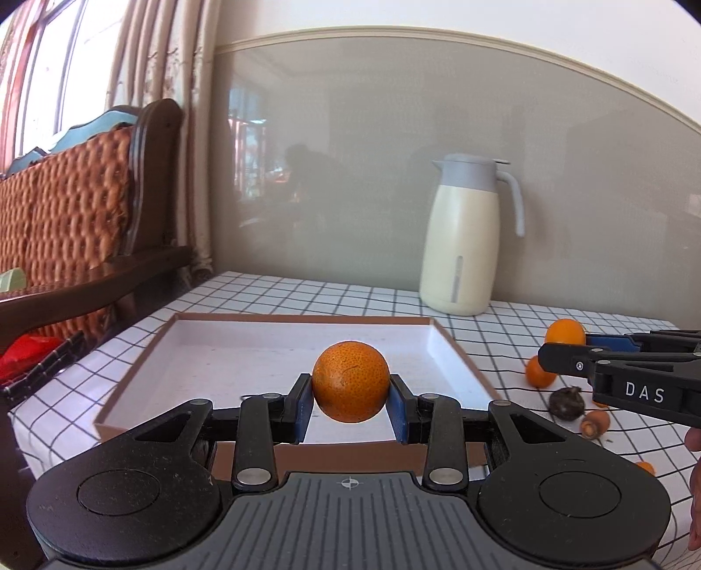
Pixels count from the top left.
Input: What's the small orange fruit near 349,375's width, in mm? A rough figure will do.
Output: 33
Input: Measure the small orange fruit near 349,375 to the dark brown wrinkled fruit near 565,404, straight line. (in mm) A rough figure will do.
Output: 281
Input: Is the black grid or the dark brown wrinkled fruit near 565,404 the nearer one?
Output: dark brown wrinkled fruit
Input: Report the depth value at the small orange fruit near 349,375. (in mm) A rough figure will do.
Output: 132
